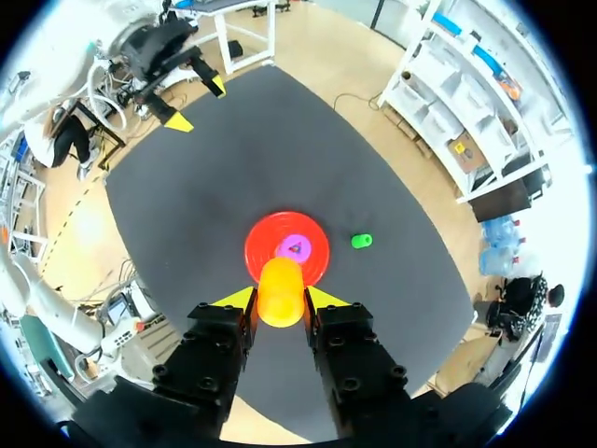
### What would you say the width of the orange cylinder is?
~2.6 centimeters

### camera to the orange cylinder distance pls
~10.2 centimeters

